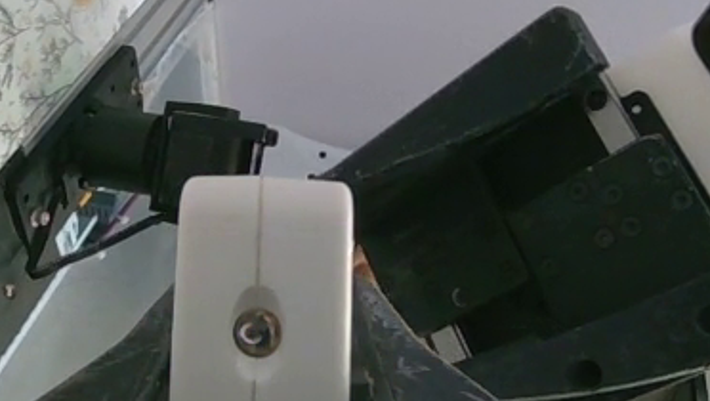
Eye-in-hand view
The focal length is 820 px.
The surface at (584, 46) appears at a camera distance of 0.227 metres.
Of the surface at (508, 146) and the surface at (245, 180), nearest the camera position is the surface at (245, 180).
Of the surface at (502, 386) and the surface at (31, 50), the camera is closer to the surface at (502, 386).
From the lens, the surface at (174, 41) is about 0.781 metres away.
